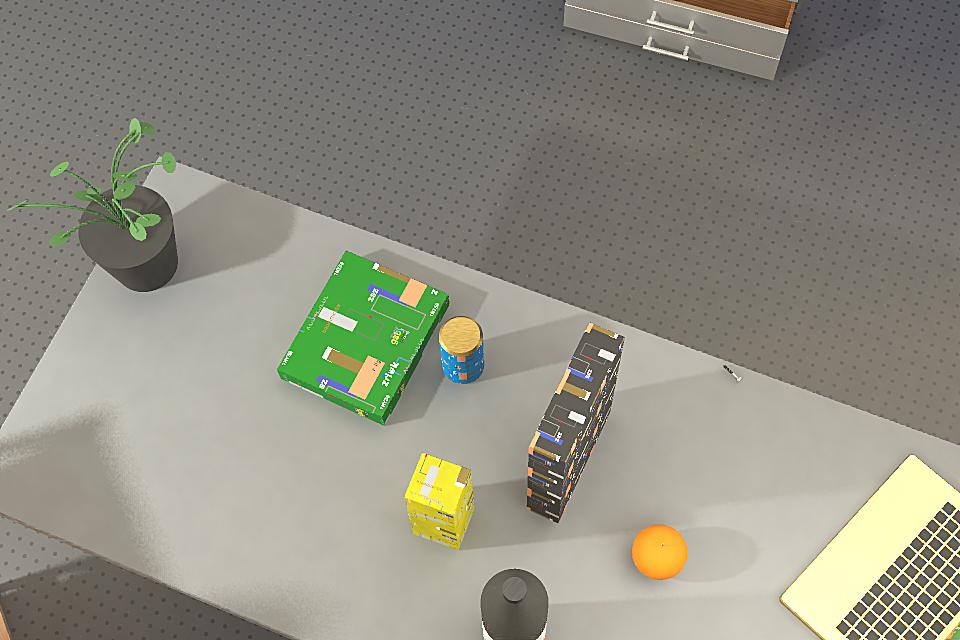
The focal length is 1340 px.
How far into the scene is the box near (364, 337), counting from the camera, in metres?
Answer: 2.09 metres
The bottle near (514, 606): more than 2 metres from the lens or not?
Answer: no
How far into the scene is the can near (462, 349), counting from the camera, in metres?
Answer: 1.99 metres
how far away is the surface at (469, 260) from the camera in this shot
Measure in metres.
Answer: 2.92 metres
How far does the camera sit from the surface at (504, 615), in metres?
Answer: 1.69 metres
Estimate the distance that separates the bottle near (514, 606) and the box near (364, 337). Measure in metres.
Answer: 0.58 metres
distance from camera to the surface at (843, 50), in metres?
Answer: 3.12 metres
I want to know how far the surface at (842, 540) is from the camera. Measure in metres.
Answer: 1.97 metres
